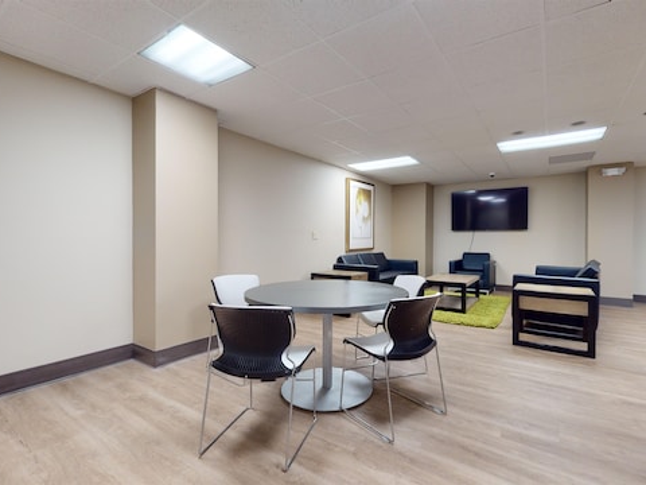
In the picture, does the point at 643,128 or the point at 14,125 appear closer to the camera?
the point at 14,125

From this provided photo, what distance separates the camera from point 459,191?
7.44 meters

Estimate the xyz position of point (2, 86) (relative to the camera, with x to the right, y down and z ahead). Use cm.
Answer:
(-241, -118, 257)

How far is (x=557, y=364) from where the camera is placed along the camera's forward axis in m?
2.84

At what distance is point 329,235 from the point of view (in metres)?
5.99

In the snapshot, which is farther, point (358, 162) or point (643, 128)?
point (358, 162)

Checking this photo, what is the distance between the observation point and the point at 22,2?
202 cm

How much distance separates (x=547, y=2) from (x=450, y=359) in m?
2.88

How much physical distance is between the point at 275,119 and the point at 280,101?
50 centimetres

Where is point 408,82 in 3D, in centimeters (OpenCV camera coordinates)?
(78, -143, 276)

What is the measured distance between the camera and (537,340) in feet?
11.5

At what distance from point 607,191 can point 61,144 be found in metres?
8.02

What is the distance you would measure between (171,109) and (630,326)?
6.28 meters

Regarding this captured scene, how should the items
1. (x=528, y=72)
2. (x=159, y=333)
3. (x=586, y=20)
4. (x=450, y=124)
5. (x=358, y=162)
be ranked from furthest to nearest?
1. (x=358, y=162)
2. (x=450, y=124)
3. (x=159, y=333)
4. (x=528, y=72)
5. (x=586, y=20)

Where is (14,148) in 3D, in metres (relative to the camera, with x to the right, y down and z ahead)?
(-2.37, -0.72, 2.61)

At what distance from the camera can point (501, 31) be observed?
6.65 feet

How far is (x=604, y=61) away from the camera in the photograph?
7.47 feet

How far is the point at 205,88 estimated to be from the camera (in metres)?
3.03

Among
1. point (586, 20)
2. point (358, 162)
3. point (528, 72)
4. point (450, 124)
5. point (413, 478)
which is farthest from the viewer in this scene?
point (358, 162)

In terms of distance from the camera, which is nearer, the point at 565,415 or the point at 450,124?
the point at 565,415

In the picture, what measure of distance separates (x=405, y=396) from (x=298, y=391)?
2.70 feet

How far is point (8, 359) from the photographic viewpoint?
8.50 feet

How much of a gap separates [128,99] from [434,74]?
9.66 feet
